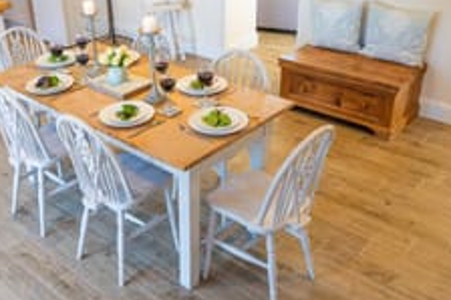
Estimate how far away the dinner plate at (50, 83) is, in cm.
310.9
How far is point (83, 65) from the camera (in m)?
3.407
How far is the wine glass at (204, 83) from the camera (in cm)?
284.6
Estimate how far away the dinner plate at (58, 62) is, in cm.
342.6
